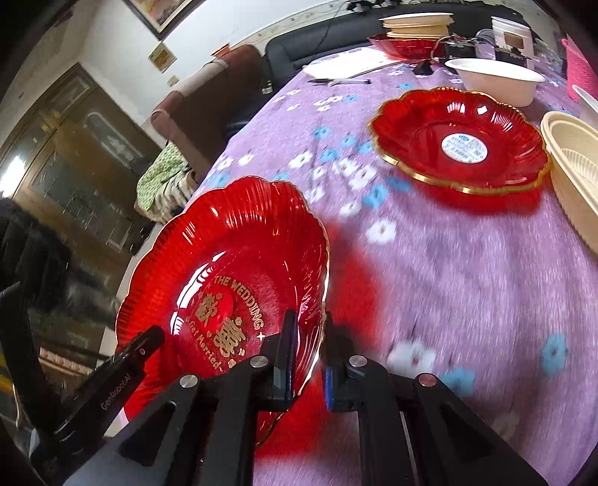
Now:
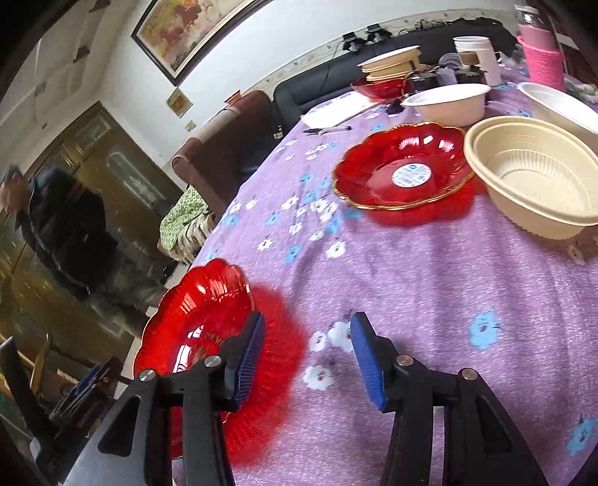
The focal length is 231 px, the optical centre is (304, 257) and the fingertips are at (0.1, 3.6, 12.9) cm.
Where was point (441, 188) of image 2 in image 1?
[504, 174]
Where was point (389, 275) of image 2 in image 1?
[459, 279]
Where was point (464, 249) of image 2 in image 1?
[536, 256]
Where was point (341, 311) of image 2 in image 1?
[402, 325]
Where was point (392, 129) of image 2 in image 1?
[435, 90]
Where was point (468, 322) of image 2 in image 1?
[541, 344]
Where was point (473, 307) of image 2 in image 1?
[546, 328]
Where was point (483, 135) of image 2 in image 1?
[554, 127]
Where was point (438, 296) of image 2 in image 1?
[518, 313]
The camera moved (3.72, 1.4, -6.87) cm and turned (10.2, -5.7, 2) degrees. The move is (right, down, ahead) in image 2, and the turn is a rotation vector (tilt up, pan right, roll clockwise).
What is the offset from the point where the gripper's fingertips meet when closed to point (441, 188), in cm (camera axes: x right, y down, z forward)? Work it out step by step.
Same point in image 1: (504, 174)
Lens distortion: too large to triangulate
Depth by eye ≈ 18.5 cm
Right of the camera ≈ 13.1 cm
Down from the camera ≈ -6.6 cm
Offset = (right, down, depth) - fingertips = (13.1, -6.6, 18.5) - (0.1, 3.6, 12.9) = (13.0, -10.2, 5.6) cm
If I closed now, would that point be between the fingertips? no
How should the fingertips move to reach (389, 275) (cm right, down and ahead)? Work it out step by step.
Same point in image 1: (459, 279)
Lens distortion: too large to triangulate
Depth by eye ≈ 16.6 cm
Right of the camera ≈ 6.4 cm
Down from the camera ≈ 1.4 cm
Offset = (right, down, depth) - fingertips = (6.4, 1.4, 16.6) - (0.1, 3.6, 12.9) = (6.3, -2.2, 3.7) cm
If I closed now, would that point be between the fingertips? no
